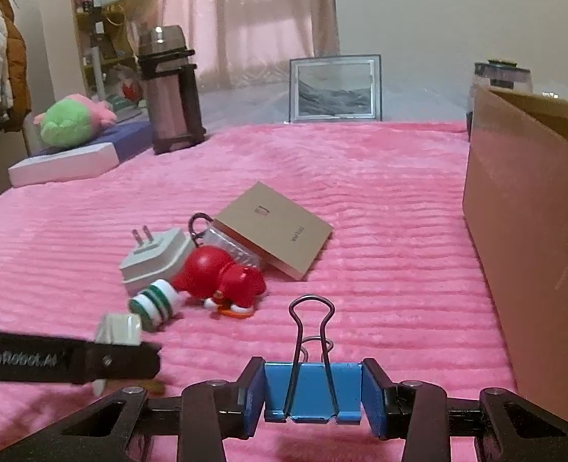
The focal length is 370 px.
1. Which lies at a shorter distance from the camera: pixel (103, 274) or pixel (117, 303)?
pixel (117, 303)
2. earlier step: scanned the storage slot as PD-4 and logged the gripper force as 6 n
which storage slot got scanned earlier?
slot PD-4
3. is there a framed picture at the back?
yes, there is
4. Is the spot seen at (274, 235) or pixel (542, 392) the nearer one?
pixel (542, 392)
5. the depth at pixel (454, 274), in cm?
27.7 cm
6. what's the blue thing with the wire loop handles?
it's a binder clip.
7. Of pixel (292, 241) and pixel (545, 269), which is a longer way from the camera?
pixel (292, 241)
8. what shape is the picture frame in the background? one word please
rectangular
